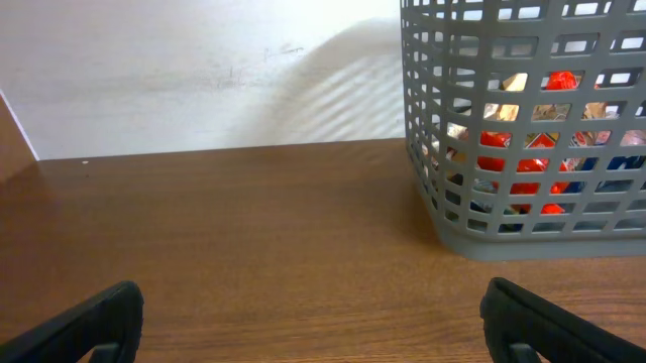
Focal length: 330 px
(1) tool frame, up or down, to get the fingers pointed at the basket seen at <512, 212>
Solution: down
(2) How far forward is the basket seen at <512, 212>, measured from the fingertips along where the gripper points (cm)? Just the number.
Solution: 18.6
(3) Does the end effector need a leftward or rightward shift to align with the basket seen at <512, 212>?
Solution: right
